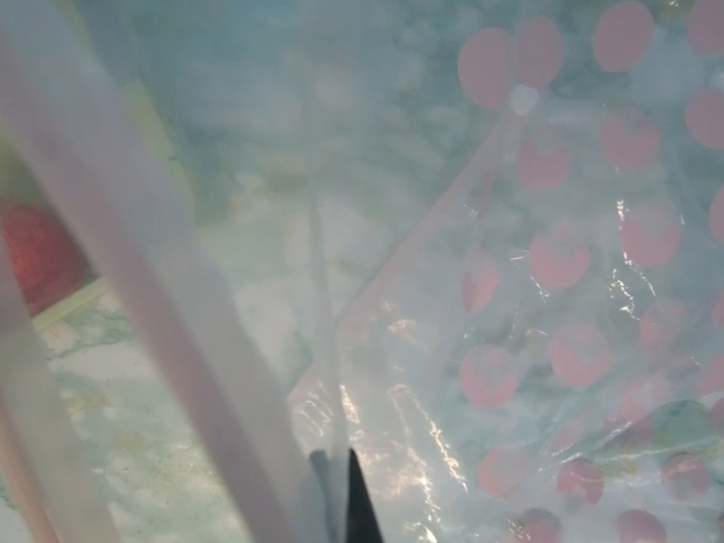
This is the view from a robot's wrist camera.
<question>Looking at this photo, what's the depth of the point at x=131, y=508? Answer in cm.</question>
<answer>~26.3 cm</answer>
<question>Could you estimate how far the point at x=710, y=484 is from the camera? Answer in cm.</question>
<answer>~28.1 cm</answer>
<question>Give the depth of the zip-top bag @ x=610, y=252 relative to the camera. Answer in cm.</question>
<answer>~26.6 cm</answer>
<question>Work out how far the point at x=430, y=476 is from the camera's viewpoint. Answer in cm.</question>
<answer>~27.2 cm</answer>
